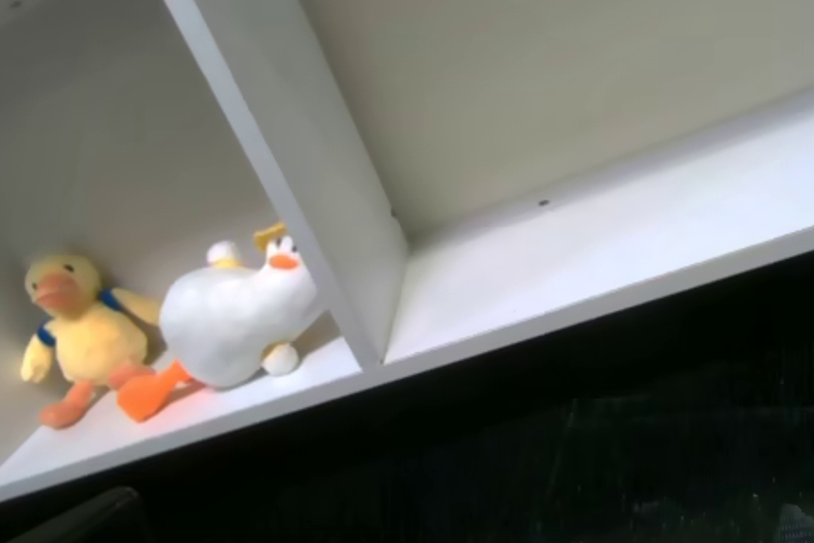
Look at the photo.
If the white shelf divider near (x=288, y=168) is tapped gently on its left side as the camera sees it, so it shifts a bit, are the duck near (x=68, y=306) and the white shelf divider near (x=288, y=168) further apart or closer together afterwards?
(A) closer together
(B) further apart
B
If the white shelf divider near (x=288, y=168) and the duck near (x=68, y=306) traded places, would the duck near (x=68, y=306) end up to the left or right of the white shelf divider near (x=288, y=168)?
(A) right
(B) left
A
